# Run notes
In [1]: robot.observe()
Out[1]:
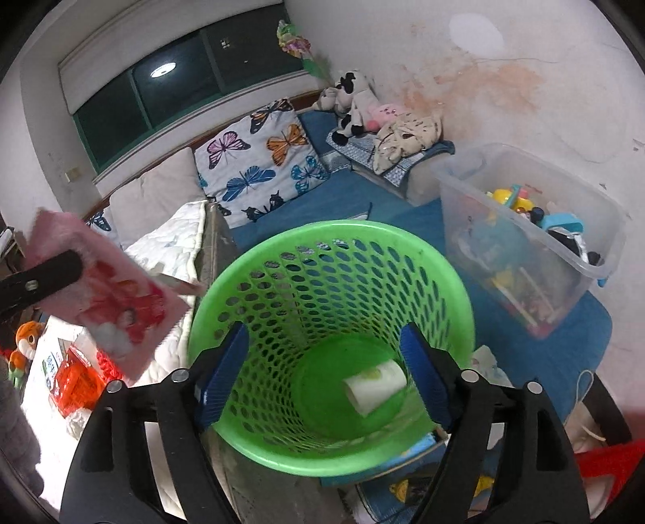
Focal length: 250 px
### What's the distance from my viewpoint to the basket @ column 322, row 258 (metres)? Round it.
0.33

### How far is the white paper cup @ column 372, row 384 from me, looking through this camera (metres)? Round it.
0.33

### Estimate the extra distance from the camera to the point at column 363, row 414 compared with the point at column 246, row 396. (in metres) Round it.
0.08

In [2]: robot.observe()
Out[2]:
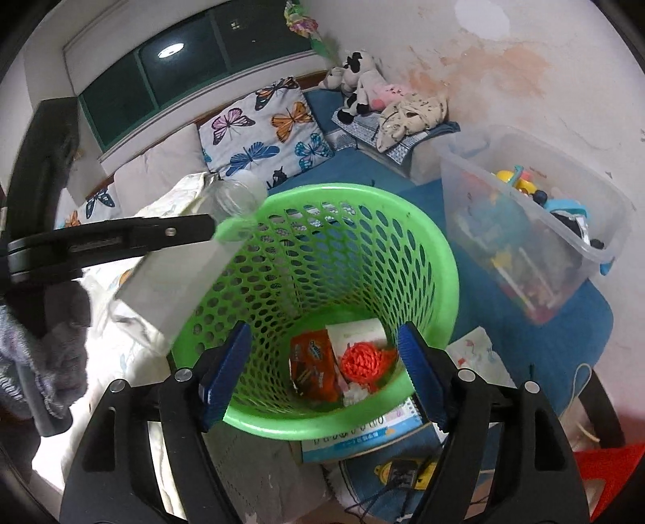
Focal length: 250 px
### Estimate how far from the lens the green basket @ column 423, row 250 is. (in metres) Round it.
0.23

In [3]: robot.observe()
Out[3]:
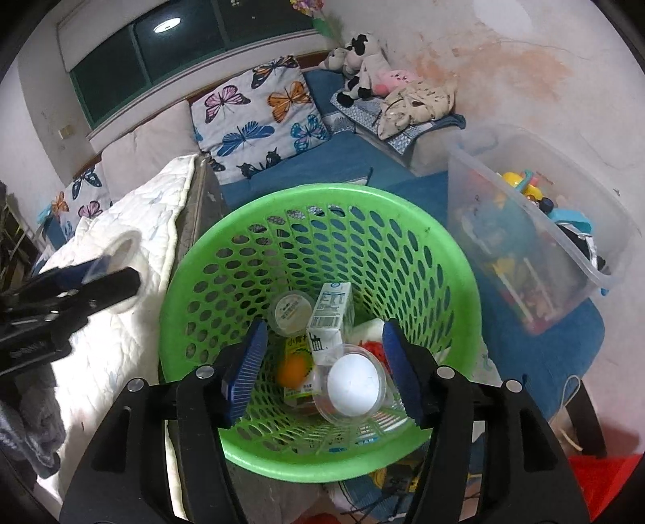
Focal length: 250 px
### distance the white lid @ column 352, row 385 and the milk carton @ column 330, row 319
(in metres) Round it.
0.08

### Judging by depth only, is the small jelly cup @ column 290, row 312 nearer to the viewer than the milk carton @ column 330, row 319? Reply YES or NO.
NO

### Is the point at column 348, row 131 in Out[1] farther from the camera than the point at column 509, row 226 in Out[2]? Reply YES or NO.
YES

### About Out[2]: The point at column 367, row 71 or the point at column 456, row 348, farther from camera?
point at column 367, row 71

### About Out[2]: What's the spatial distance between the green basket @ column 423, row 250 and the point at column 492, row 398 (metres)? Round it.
0.18

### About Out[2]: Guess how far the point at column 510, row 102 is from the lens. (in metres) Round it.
0.43

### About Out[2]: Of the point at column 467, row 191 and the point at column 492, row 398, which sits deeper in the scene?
point at column 467, row 191

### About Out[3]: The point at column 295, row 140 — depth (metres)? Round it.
1.03

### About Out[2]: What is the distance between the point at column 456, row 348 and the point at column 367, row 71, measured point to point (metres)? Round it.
1.13

